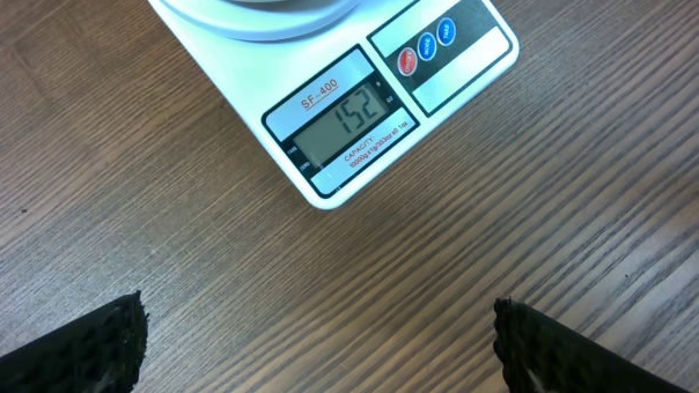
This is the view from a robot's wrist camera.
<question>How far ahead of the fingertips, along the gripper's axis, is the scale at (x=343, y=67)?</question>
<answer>5.4 inches</answer>
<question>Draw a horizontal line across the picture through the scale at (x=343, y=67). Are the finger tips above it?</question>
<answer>no</answer>
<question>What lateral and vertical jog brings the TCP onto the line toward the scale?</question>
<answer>0.3 inches to the right and 1.6 inches up</answer>
